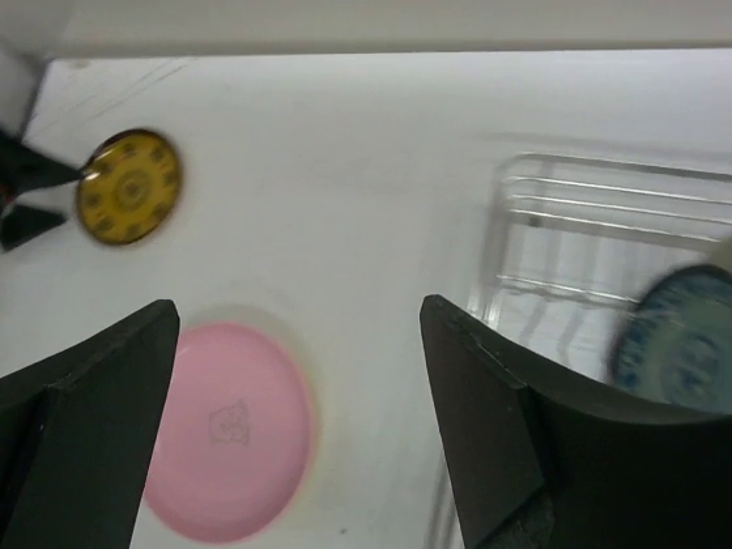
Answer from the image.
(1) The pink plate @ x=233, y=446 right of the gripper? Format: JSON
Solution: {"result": false}
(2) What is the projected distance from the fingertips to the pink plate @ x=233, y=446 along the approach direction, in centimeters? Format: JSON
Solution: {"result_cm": 8.4}
